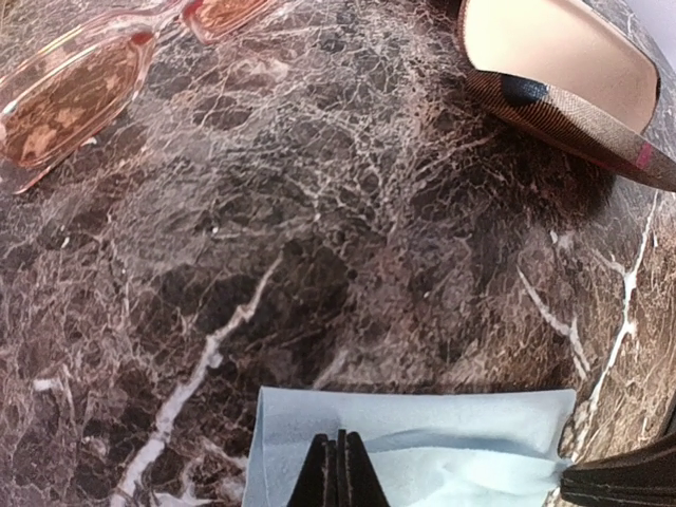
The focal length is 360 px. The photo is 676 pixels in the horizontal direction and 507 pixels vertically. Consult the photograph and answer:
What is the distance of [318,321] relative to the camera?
0.112m

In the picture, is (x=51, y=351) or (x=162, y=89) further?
(x=162, y=89)

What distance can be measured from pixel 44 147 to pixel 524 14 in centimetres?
20.7

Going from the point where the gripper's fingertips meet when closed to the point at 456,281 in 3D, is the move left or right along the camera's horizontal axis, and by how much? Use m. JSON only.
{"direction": "right", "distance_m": 0.044}

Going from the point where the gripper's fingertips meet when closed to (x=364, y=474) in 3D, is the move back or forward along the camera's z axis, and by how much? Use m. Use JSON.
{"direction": "back", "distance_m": 0.024}

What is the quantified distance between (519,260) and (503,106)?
0.063 m

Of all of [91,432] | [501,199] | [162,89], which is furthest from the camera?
[501,199]

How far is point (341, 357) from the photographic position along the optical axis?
0.365 feet

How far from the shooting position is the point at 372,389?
11.2 cm

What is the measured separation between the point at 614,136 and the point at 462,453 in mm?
126

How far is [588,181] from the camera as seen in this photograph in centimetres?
16.2

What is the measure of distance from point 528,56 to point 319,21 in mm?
102

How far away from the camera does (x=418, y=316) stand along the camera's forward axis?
12.1cm

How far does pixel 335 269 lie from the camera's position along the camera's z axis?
11.6 centimetres

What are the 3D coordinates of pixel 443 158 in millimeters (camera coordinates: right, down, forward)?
(45, -38, 136)

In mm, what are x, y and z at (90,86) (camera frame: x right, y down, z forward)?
(-88, -62, 104)

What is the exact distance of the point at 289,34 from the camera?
0.129 metres

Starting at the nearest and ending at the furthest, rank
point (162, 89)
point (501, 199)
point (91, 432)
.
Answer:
point (91, 432) < point (162, 89) < point (501, 199)

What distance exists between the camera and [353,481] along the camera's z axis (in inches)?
2.64

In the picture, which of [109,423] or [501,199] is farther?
[501,199]

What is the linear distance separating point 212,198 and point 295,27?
8.2cm

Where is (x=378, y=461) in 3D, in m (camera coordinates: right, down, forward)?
(0.016, 0.065, 0.101)

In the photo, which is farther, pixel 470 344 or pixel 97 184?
pixel 470 344

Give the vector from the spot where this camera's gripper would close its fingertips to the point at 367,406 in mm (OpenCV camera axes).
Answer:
(9, -7, 14)

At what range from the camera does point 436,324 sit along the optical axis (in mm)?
122

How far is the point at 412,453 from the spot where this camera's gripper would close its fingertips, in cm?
2.9

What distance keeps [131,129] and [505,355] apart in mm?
161
